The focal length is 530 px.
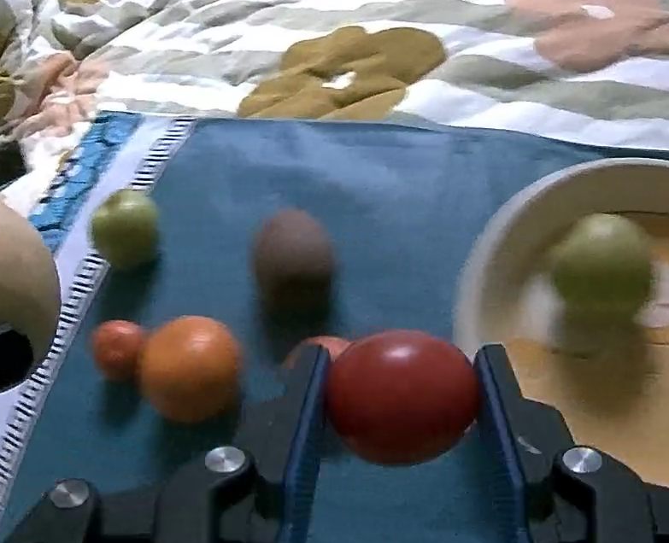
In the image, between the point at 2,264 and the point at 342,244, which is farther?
the point at 342,244

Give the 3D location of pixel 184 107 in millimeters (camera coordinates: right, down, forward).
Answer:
(-239, -250, 767)

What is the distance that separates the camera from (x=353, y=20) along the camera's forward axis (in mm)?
762

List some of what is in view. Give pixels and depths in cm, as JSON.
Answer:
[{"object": "small green apple", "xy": [602, 269], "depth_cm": 21.3}, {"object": "brown kiwi", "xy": [295, 256], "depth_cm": 27.9}, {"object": "red tomato", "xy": [401, 397], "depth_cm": 10.3}, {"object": "small mandarin", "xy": [117, 346], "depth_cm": 28.4}]

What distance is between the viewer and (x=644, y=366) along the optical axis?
225 millimetres

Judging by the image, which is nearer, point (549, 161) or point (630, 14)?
point (549, 161)

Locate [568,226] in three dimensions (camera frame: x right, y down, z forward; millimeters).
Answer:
(130, -24, 271)

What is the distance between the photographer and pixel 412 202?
32.1 centimetres

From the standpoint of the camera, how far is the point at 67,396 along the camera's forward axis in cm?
30.8

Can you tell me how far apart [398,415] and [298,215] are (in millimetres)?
208

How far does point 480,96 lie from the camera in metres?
0.618

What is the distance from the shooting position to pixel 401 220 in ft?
1.037

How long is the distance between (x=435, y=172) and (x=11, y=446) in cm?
34.7

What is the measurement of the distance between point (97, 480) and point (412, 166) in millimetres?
281

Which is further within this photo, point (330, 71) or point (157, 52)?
point (157, 52)

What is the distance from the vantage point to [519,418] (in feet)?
0.284

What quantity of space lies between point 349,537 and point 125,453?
14.0 centimetres

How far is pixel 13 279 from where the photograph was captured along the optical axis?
0.145 m
